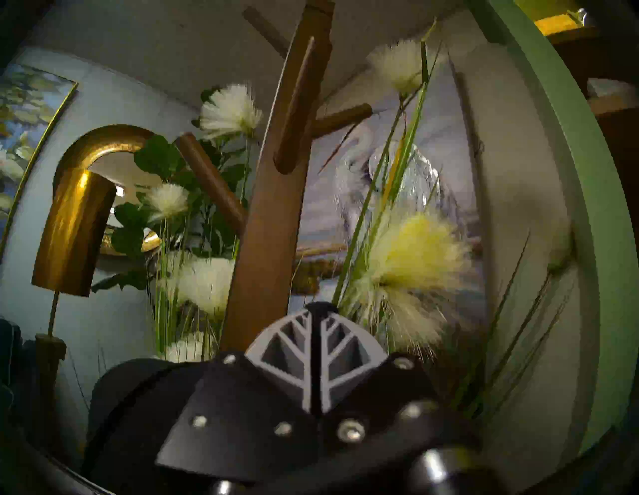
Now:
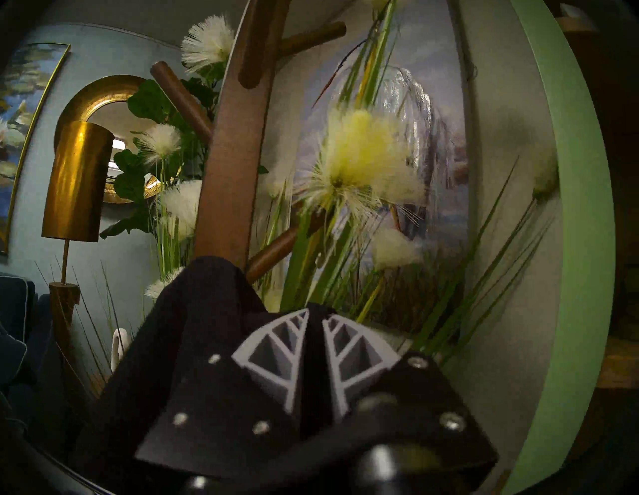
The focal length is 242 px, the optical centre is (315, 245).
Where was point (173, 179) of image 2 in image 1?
[173, 237]
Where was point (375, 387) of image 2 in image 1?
on the gripper
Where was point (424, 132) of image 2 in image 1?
[434, 207]
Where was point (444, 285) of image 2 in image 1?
[465, 364]
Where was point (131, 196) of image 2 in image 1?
[128, 251]
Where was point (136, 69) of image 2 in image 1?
[145, 121]
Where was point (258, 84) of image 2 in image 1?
[293, 170]
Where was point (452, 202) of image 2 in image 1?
[468, 277]
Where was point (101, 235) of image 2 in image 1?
[93, 288]
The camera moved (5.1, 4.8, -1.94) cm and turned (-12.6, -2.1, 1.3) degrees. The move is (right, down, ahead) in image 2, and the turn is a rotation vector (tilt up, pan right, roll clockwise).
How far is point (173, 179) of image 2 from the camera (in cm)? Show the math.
Same point in image 1: (173, 237)
Lens distortion: too large to triangulate
Depth by eye: about 98.7 cm
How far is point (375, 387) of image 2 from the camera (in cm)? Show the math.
Same point in image 1: it moves with the camera, so can't triangulate
Depth by eye: about 6.5 cm
